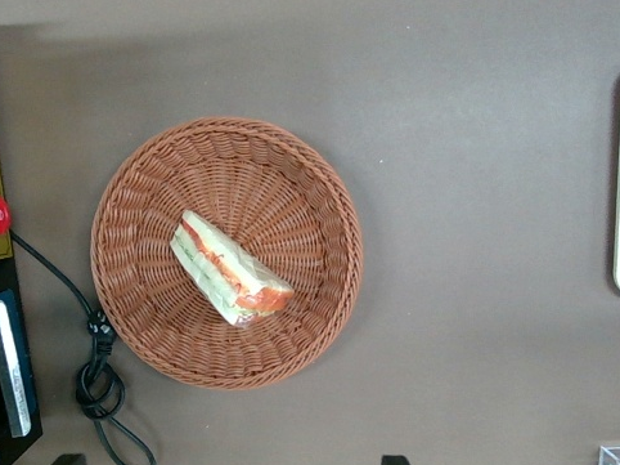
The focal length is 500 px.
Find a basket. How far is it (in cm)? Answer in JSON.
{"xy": [142, 182], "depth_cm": 54.1}
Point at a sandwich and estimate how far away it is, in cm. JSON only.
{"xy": [230, 268], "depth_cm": 48.8}
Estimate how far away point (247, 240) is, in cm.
56.7
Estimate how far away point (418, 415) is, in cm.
62.6
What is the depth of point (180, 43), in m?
0.543
